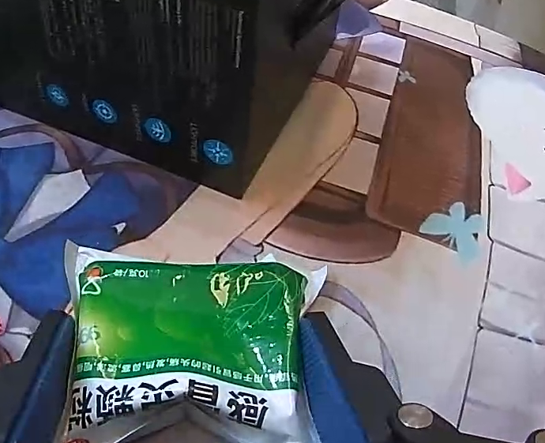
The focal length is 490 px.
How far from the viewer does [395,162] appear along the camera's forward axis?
0.18 metres

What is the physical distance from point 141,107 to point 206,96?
27 mm

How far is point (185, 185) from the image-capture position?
16.4 centimetres

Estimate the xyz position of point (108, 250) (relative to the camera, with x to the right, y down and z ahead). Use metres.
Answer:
(-0.050, 0.009, 0.144)

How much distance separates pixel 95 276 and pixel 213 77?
64mm

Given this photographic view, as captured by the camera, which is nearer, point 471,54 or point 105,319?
point 105,319

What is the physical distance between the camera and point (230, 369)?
108 millimetres

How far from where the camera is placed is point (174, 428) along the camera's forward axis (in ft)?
0.38

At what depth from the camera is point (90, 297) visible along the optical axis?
122 millimetres

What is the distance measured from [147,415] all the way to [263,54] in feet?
0.31

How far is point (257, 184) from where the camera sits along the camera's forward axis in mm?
169

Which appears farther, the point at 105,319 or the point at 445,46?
the point at 445,46

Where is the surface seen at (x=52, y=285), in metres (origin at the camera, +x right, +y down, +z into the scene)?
(-0.065, 0.020, 0.134)

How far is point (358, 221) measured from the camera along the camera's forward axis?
16.4cm

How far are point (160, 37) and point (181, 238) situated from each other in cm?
6.2

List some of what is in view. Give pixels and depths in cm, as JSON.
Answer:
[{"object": "green medicine pouch", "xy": [187, 346], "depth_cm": 11.1}]

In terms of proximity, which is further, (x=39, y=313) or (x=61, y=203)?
(x=61, y=203)

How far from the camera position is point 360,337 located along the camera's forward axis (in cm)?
13.8
